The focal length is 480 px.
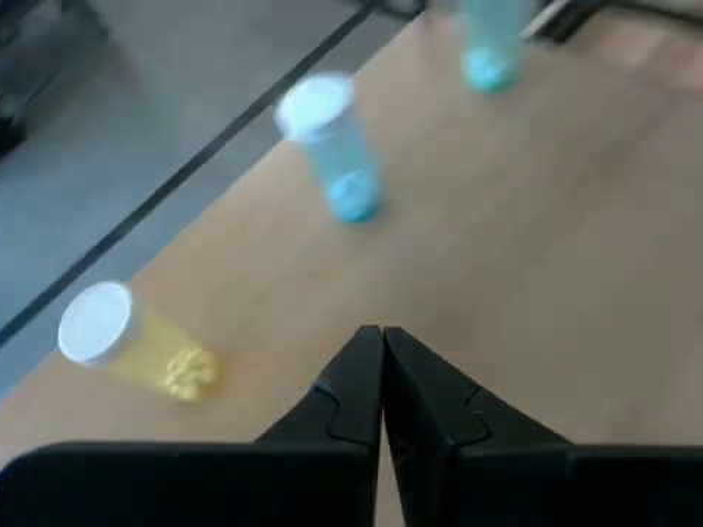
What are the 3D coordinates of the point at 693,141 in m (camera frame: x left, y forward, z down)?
(-0.136, 0.188, -0.048)

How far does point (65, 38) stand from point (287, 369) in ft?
10.38

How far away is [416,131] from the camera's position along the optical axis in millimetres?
231

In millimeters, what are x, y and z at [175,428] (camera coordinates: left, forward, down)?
(74, 197, 69)

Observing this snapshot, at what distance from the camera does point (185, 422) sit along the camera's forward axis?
19.7 centimetres

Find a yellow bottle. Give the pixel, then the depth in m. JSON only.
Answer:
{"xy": [132, 344], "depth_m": 0.151}

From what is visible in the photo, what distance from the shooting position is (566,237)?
185 mm

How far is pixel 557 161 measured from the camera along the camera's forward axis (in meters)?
0.20

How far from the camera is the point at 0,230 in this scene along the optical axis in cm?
196.5

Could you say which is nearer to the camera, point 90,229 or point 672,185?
point 672,185

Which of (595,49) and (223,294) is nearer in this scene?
(223,294)

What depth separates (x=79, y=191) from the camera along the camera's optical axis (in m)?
1.94

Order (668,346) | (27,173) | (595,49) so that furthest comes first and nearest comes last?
(27,173) → (595,49) → (668,346)

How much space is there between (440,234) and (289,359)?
8.2 centimetres

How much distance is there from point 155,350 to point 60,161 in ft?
7.61

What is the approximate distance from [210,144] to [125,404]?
5.824 ft

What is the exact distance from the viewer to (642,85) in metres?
0.21

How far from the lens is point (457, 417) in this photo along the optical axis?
0.07m

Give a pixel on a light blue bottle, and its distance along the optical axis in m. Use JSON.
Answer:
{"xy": [336, 147], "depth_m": 0.176}
